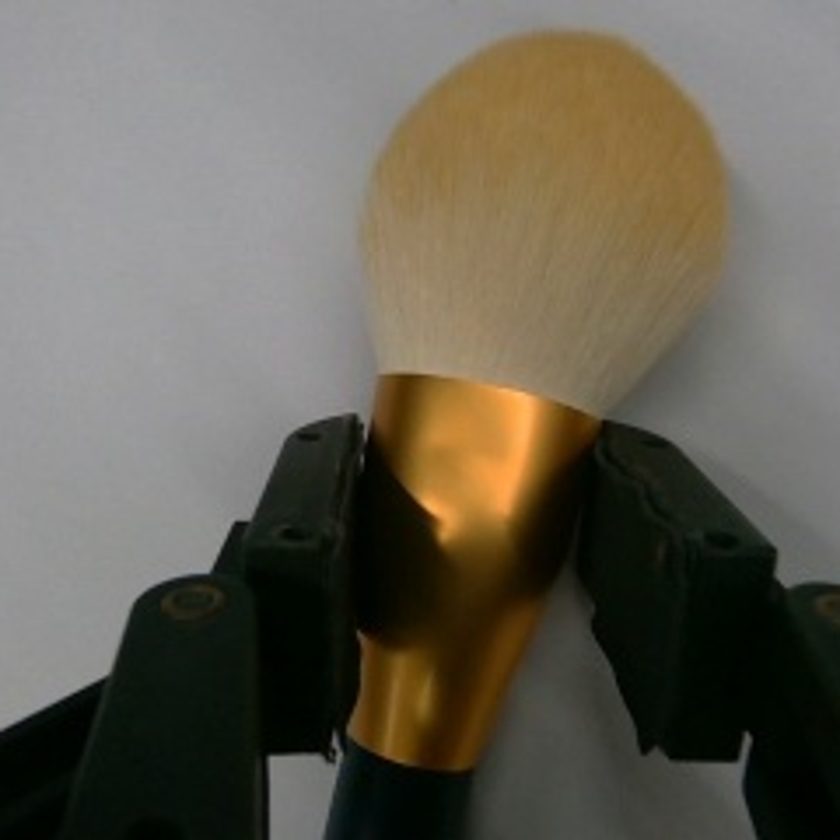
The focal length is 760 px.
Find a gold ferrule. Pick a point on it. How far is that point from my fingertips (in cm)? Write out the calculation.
Where the fingertips would meet: at (458, 464), depth ≈ 11.2 cm
Gold ferrule: at (474, 463), depth ≈ 7.8 cm
Ahead = object depth − fingertip depth = 7.8 − 11.2 = -3.4 cm
Right of the fingertips ≈ -0.1 cm
Down from the fingertips ≈ -0.2 cm
Distance = √(ahead² + right² + down²) = √((-3.4)² + (-0.1)² + (-0.2)²) = 3.4 cm
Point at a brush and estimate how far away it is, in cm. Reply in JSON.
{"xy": [544, 218], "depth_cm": 7.4}
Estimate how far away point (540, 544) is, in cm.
8.0
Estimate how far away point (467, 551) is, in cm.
7.8
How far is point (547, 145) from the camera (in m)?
0.07
